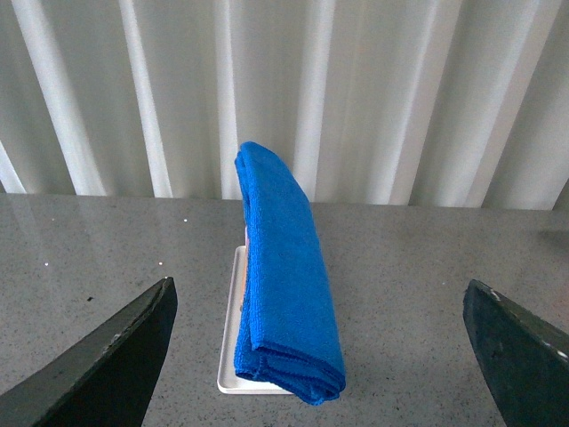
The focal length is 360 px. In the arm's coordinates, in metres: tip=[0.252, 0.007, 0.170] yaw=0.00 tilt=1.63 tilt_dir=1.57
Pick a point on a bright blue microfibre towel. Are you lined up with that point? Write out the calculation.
Bright blue microfibre towel: pixel (287, 347)
Spot straight below the gripper: below the image
Gap right in the image ≈ -0.002 m
Gap up in the image ≈ 0.114 m
Image right, in the arm's axes = (cos(yaw), sin(yaw)) = (cos(0.00), sin(0.00)) = (1.000, 0.000)
Image up, in the arm's axes = (-sin(yaw), cos(yaw)) = (0.000, 1.000)
Move = gap right × image right + gap up × image up = -0.002 × (1.000, 0.000) + 0.114 × (0.000, 1.000) = (-0.002, 0.114) m
Target = tip + move = (0.252, 0.007) + (-0.002, 0.114) = (0.250, 0.121) m
Length of the move = √((-0.002)² + 0.114²) = 0.114 m
Lined up (within 0.02 m)? 0.114 ≥ 0.02, so no
